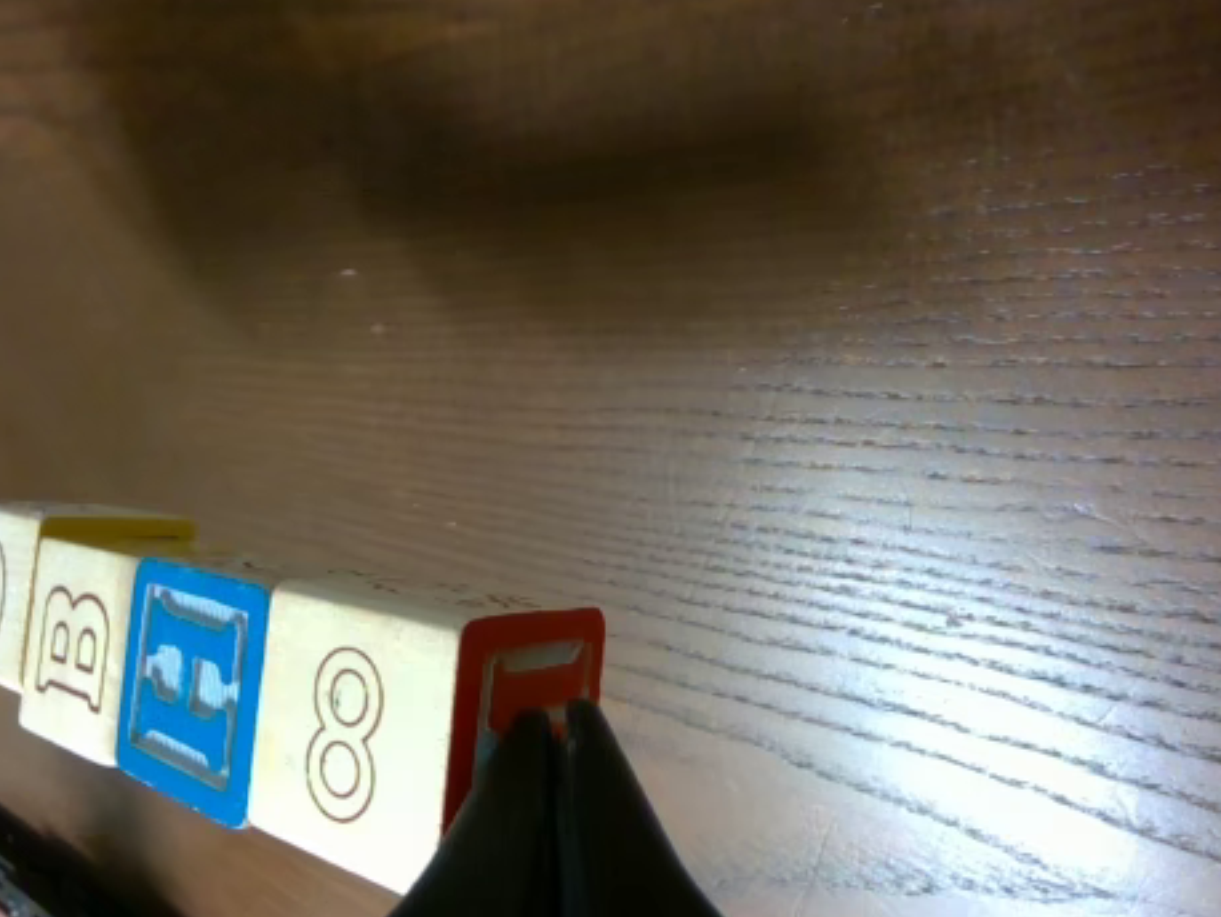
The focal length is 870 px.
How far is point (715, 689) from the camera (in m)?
0.21
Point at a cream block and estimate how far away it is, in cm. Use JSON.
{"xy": [89, 571], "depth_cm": 12.4}
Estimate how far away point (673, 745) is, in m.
0.22
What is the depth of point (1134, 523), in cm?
14.6
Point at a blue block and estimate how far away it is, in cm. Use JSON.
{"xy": [201, 611], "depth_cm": 10.9}
